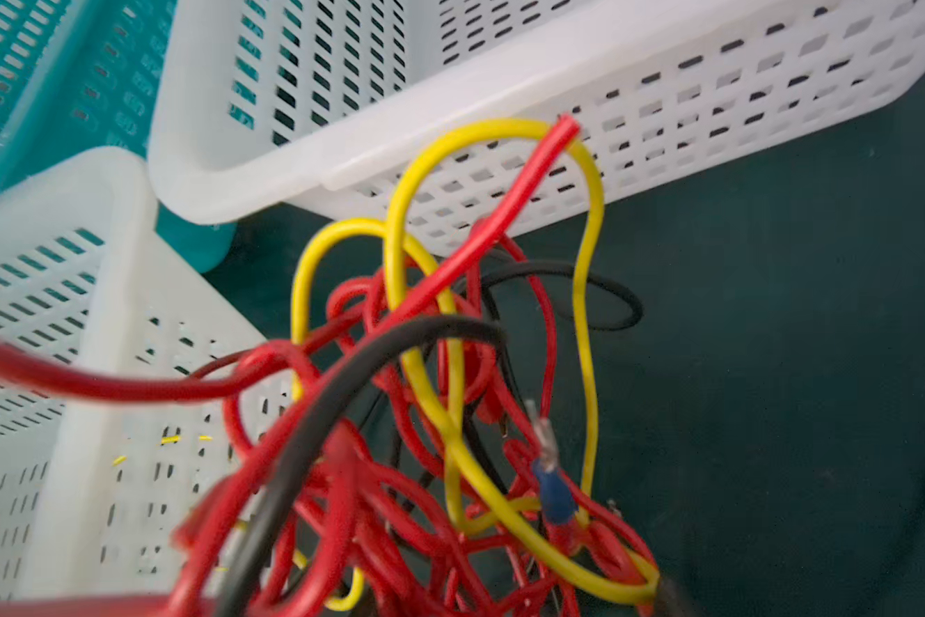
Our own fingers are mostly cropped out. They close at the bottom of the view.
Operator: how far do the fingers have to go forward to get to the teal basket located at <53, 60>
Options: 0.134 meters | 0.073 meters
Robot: 0.134 meters
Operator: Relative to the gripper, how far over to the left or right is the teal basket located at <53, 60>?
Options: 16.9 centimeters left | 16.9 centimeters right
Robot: 16.9 centimeters left
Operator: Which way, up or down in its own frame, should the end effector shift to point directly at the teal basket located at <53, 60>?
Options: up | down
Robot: up
